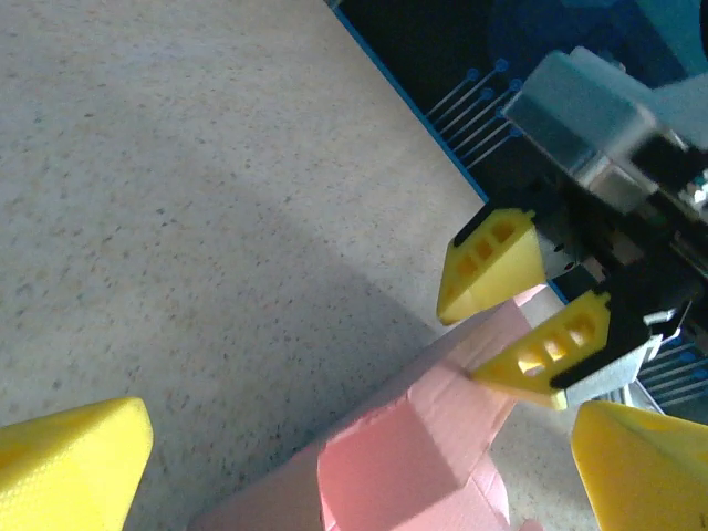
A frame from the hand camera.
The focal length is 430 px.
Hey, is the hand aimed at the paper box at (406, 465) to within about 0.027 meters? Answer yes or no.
no

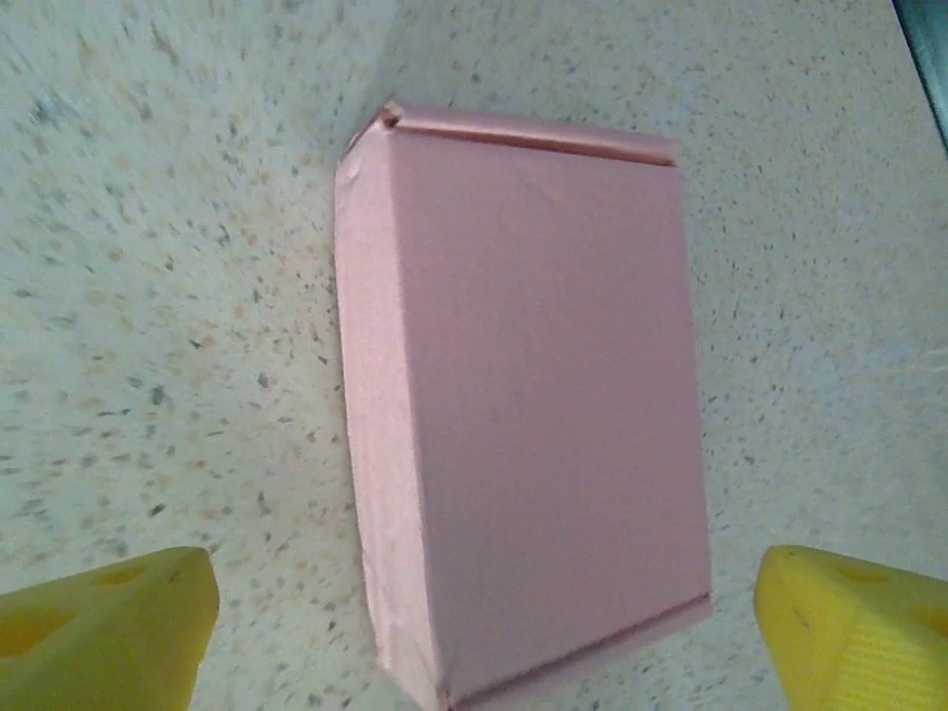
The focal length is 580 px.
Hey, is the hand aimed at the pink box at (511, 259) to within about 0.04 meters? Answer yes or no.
yes

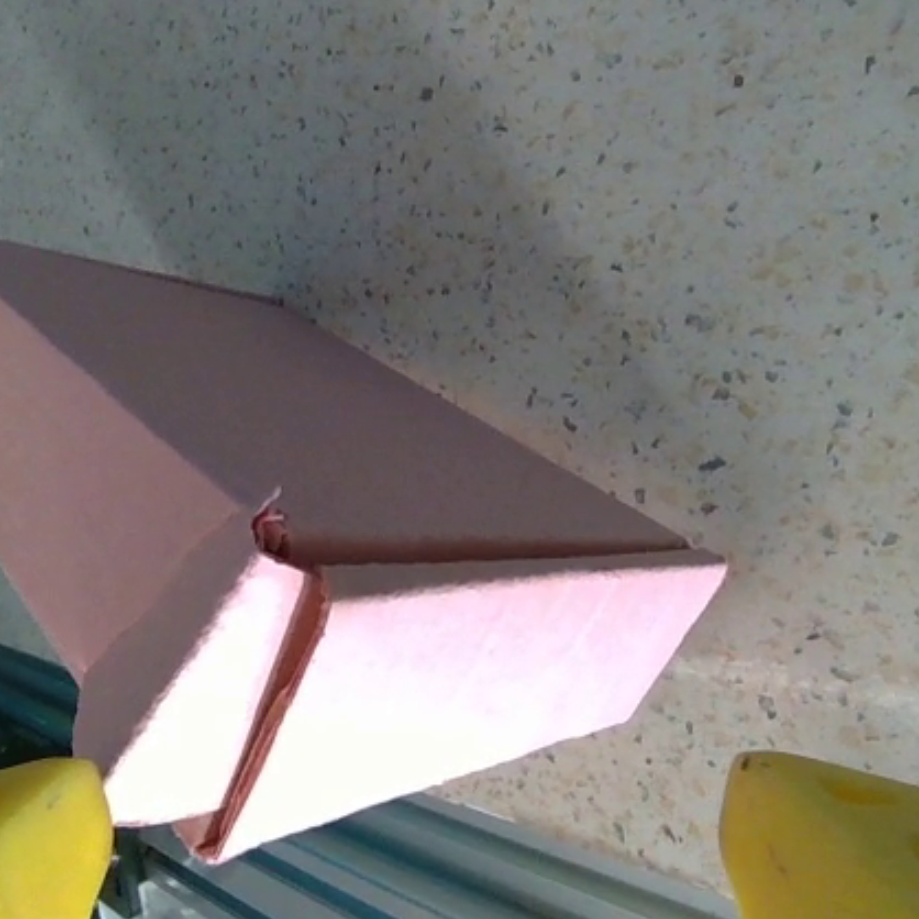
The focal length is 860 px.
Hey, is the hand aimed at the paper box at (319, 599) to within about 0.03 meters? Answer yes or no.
yes

